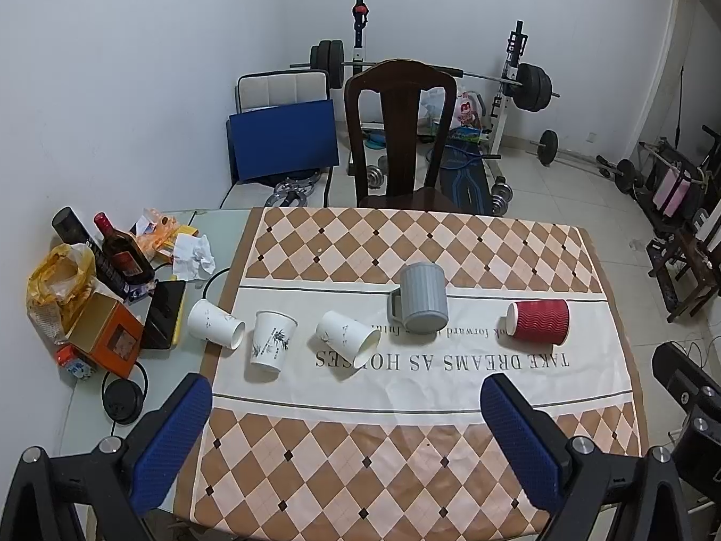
Operator: Were the wrist camera rolled upside down about its lens axis, would the red paper cup at column 532, row 321 show up to the left or right of the grey mug?
Robot: left
Operator: In the camera's image, would moving the grey mug straight to the right head it toward the white cup at column 275, row 328?
Robot: no
Operator: A mislabeled point sits on the red paper cup at column 532, row 321 although it was supposed to mark the white cup at column 275, row 328. Is the mistake an offset to the left or right?
Robot: right
